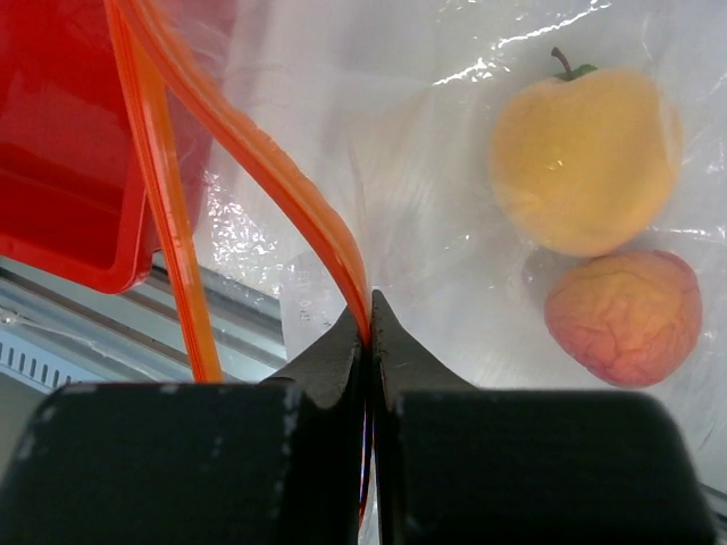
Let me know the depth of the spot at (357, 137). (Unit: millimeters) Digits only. 279
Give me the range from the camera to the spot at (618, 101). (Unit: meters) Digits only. 0.223
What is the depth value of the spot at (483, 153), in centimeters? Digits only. 26.5
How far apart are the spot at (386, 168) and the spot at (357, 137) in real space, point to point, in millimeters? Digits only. 27
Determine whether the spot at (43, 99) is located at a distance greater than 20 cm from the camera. yes
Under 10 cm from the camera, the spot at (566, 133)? no
